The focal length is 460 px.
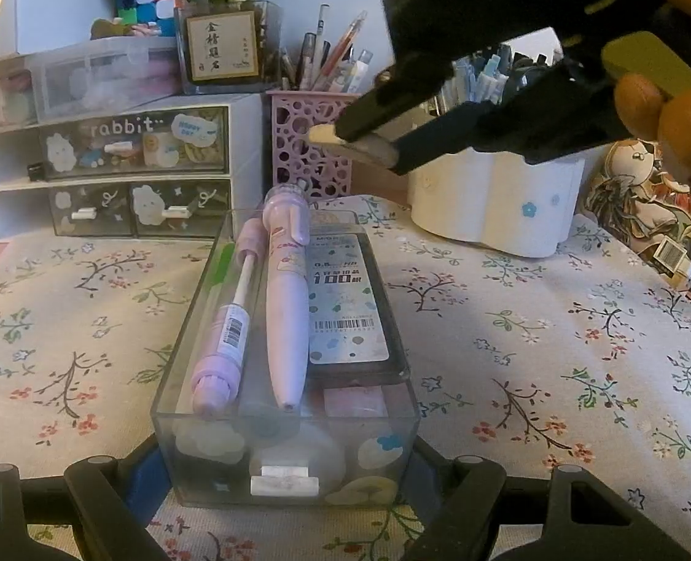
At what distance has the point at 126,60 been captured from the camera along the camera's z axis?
0.255 meters

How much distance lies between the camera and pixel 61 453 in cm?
13.6

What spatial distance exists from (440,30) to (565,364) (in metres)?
0.166

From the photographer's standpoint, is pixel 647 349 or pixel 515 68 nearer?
pixel 647 349

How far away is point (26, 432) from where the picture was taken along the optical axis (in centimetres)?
14.2

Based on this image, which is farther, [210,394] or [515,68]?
[515,68]

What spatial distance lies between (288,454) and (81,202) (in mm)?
273

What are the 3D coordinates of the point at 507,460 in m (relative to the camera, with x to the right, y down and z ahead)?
(0.063, 0.066, 0.158)

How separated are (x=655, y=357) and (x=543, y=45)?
31.1 cm

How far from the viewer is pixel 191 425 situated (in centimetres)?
10.3

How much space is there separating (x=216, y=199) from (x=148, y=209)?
0.051 meters

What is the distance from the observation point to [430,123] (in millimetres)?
194

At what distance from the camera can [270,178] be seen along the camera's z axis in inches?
15.95

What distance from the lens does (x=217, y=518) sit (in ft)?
0.408

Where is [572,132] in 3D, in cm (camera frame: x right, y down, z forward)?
(9.7, -6.4, 17.0)

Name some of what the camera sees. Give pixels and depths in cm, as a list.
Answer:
- floral tablecloth [566, 361]: 21.4 cm

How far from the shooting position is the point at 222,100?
280 millimetres

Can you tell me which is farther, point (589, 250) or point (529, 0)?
point (589, 250)
